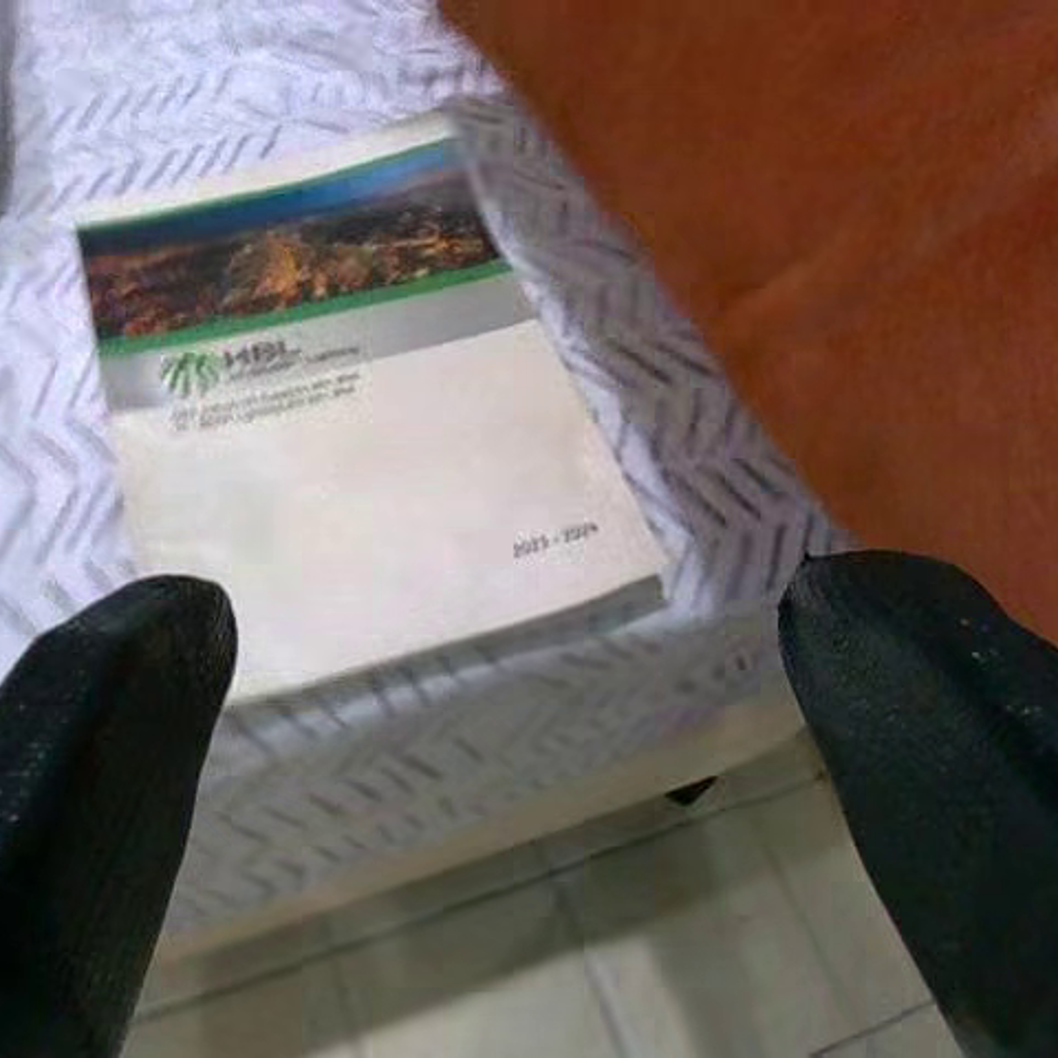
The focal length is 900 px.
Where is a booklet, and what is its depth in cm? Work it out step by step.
Location: (358, 439)
Edge pixels: (121, 477), (556, 356)
Span in pixels = √((556 - 121)² + (477 - 356)²) = 452 px
True span ≈ 20.0 cm
Distance from the camera = focal length · true span / span in pixels = 900 · 20.0 / 452 = 39.8 cm
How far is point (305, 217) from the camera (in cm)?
45.6
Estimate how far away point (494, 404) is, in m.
0.40
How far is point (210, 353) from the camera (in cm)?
40.7
